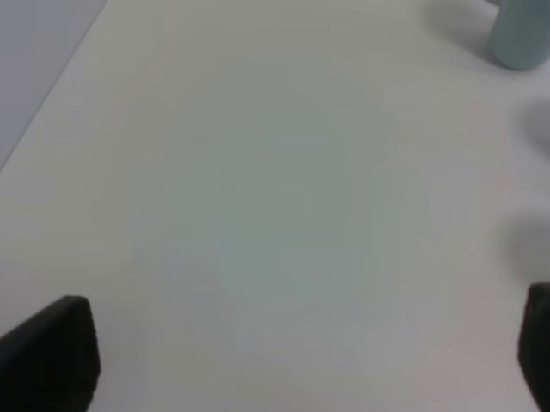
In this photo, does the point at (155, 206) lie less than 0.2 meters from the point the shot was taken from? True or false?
False
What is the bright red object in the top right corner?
It isn't red; it's a muted grey-green.
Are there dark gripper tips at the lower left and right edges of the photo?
Yes, on both sides.
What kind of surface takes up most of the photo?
It is a smooth, plain, pale surface, like a tabletop.
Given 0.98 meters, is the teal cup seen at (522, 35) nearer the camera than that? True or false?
True
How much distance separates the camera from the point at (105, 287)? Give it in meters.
0.352
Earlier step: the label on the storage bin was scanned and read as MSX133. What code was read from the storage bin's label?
The label on the storage bin read MSX133.
